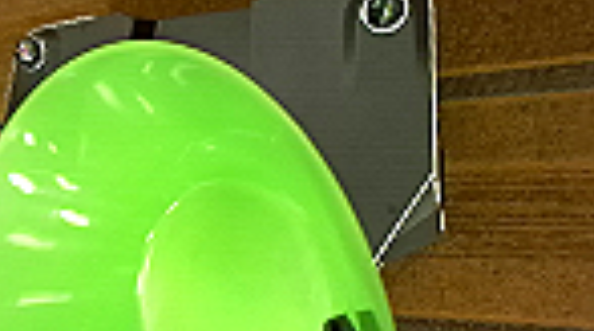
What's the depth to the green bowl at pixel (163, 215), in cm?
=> 19.0 cm
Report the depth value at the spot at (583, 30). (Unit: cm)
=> 61.2 cm
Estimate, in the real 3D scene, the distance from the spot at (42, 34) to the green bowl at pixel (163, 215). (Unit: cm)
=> 56.2 cm
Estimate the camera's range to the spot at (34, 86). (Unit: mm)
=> 575 mm
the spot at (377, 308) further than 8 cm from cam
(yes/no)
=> yes
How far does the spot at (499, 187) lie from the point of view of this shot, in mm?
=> 626 mm
